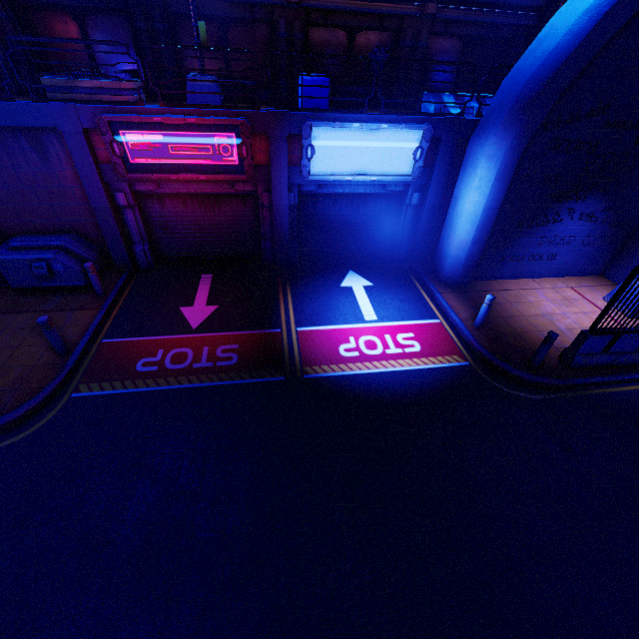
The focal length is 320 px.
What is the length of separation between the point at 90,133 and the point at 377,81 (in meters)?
11.5

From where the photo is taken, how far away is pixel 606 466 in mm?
6305

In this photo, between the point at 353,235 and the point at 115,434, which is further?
the point at 353,235

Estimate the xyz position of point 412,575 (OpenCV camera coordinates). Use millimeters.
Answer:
(1407, 3861, 4816)

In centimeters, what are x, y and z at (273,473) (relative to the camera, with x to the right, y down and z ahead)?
(-86, 285, 591)

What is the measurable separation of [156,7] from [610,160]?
51.3 feet

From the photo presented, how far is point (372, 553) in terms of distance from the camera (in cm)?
501

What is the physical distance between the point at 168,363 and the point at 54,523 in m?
3.55

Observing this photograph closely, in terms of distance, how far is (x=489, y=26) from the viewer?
43.2ft

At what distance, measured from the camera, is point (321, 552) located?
4.99m

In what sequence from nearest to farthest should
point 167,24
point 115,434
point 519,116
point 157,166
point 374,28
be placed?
point 115,434, point 519,116, point 157,166, point 167,24, point 374,28

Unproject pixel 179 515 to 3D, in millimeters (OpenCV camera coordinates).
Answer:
(-2327, 3255, 5301)

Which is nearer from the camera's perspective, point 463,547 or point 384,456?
point 463,547

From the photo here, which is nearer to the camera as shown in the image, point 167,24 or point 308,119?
point 308,119

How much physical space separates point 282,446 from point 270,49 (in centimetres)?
1472

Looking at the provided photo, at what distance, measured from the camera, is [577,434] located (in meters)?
6.84

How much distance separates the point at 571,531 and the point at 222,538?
19.0 feet

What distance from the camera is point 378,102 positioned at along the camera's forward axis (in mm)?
14227

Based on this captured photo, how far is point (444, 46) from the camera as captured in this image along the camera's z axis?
531 inches

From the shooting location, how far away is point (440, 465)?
243 inches

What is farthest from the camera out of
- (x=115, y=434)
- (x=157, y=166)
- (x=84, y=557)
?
(x=157, y=166)

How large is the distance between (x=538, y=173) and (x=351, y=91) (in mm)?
8719

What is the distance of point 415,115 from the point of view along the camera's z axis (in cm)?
936
